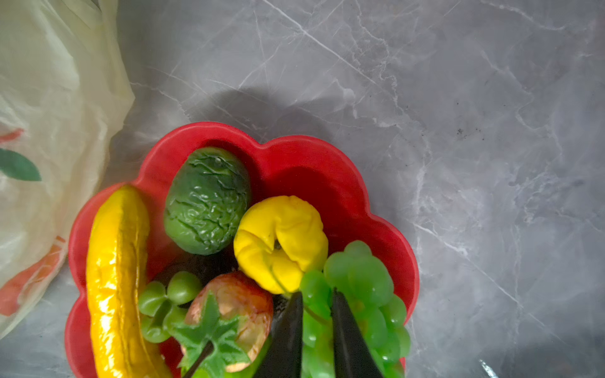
Q: the camera and the spot at (160, 63) less than 9 centimetres apart?
A: No
Q: hey which is further back, the spot at (551, 99) or the spot at (397, 268)
Tell me briefly.
A: The spot at (551, 99) is deeper.
Q: depth from camera for the spot at (416, 251)
A rough figure will do. Tell me briefly.
A: Approximately 20 centimetres.
Q: What's the range from the camera to the spot at (268, 14)? A rough figure will do. Tell me briefly.
A: Its depth is about 18 centimetres.
Q: How far into the scene is the spot at (312, 55), counting from the camera? A rough figure will do. Tell me briefly.
A: Maybe 19 centimetres.
Q: Give me the depth of the spot at (328, 77). A rough figure will do. Tell me briefly.
A: 19 centimetres, roughly.
Q: Between the spot at (160, 63) and the spot at (328, 77), how far is it? A rough figure will do. Tell me briefly.
A: About 15 centimetres.
